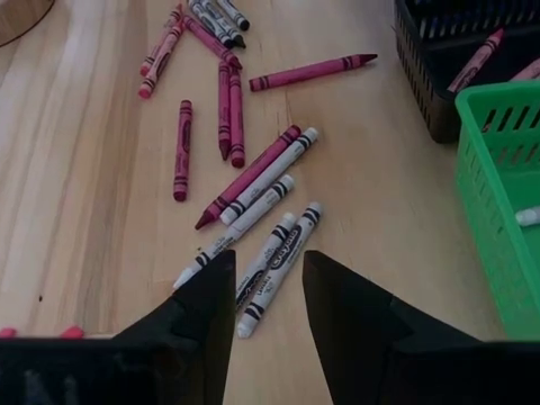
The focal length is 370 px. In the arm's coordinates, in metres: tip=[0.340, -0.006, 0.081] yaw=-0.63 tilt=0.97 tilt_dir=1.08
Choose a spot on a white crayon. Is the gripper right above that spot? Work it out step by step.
White crayon: at (286, 258)
Where the gripper would land: (295, 340)
Offset right in the image ≈ -0.001 m
Offset up in the image ≈ 0.040 m
Image right, in the arm's axes = (cos(yaw), sin(yaw)) = (cos(-0.63), sin(-0.63)) = (0.808, -0.589)
Image up, in the arm's axes = (-sin(yaw), cos(yaw)) = (0.589, 0.808)
Move = offset right × image right + offset up × image up = -0.001 × (0.808, -0.589) + 0.040 × (0.589, 0.808) = (0.023, 0.033) m
Goal = tip + move = (0.340, -0.006) + (0.023, 0.033) = (0.363, 0.027) m
Length of the move = √(0.023² + 0.033²) = 0.040 m
Lined up (within 0.02 m)? 0.040 ≥ 0.02, so no
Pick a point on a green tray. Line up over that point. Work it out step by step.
Green tray: at (528, 136)
Where the gripper would land: (295, 340)
Offset right in the image ≈ 0.124 m
Offset up in the image ≈ 0.083 m
Image right, in the arm's axes = (cos(yaw), sin(yaw)) = (cos(-0.63), sin(-0.63)) = (0.808, -0.589)
Image up, in the arm's axes = (-sin(yaw), cos(yaw)) = (0.589, 0.808)
Move = offset right × image right + offset up × image up = 0.124 × (0.808, -0.589) + 0.083 × (0.589, 0.808) = (0.149, -0.006) m
Goal = tip + move = (0.340, -0.006) + (0.149, -0.006) = (0.489, -0.012) m
Length of the move = √(0.149² + (-0.006)²) = 0.149 m
Already lined up (within 0.02 m)? 0.149 ≥ 0.02, so no
